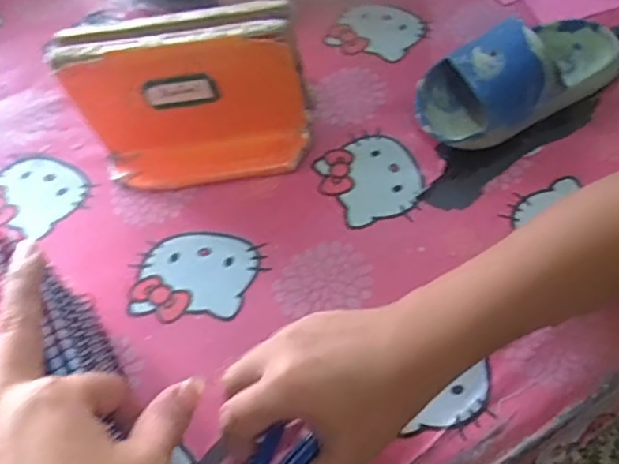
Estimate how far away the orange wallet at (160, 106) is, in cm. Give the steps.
Endpoints: (64, 91), (300, 57)
Physical size ≈ 17.1 cm
Apparent size = √((300 - 64)² + (91 - 57)²) = 238 px
Focal length ≈ 610 px
Depth = focal length · physical size / apparent size = 610 · 17.1 / 238 = 43.8 cm
